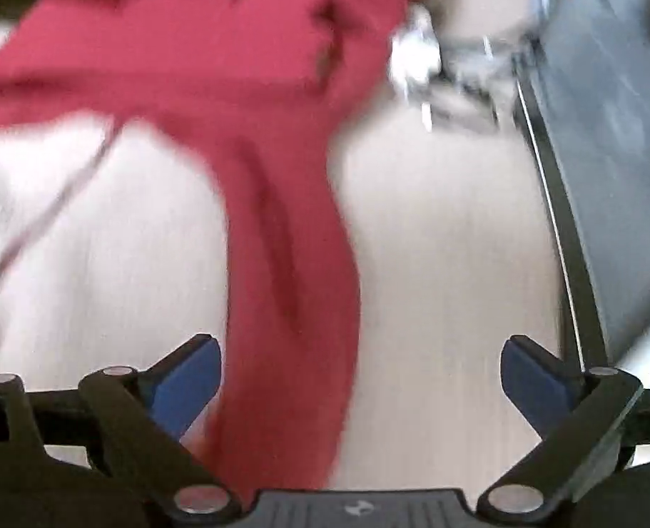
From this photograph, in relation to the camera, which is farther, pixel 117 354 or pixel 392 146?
pixel 392 146

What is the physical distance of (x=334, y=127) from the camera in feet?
1.203

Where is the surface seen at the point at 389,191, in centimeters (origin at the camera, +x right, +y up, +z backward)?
(4.0, 4.5, -32.9)

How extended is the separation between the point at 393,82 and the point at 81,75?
259 millimetres

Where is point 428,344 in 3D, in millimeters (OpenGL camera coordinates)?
(48, -38, -245)

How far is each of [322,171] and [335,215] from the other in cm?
4.2

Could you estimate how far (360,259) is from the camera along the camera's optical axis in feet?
0.924

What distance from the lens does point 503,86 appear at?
0.477m

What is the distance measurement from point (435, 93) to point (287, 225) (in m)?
0.235

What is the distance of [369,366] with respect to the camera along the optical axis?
0.762 ft

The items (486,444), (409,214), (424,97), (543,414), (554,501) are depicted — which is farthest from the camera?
(424,97)

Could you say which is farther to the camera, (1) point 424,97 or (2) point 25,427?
(1) point 424,97

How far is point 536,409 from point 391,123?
319mm

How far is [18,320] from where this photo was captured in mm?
217

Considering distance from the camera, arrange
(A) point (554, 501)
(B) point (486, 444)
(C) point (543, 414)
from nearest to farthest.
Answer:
(A) point (554, 501) → (C) point (543, 414) → (B) point (486, 444)

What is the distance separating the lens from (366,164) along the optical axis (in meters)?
0.347

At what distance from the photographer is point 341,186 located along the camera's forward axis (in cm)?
32.6

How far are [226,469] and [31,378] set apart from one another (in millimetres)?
91

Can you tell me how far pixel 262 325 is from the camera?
239 mm

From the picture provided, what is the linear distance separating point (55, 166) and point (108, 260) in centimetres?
9.5

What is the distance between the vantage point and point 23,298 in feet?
0.741

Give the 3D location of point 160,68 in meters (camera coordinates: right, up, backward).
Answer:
(-0.120, 0.138, -0.353)

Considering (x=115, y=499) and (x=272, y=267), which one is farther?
(x=272, y=267)
